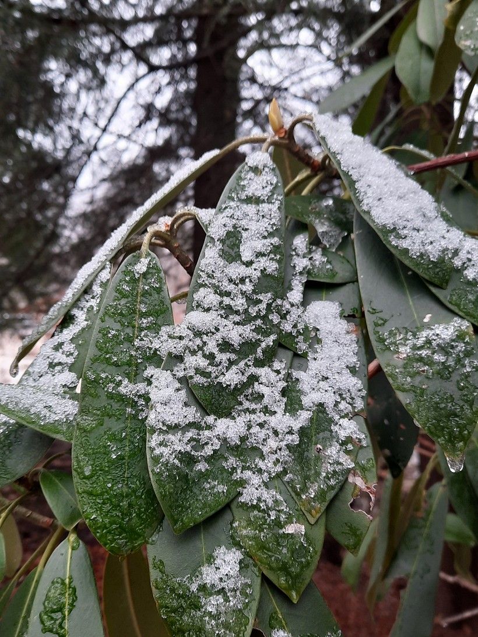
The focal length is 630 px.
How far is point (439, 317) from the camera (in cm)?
29.0
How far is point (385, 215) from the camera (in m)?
0.295
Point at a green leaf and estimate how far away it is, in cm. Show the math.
Position in the image: (120, 408)
Opposite edges: (108, 548), (136, 254)
Apparent size = sqrt((136 - 108)^2 + (548 - 254)^2) = 295 px
Physical size: about 13.0 cm
Distance from the camera = focal length * physical size / apparent size = 630 * 13.0 / 295 = 27.8 cm
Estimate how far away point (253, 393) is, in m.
0.288
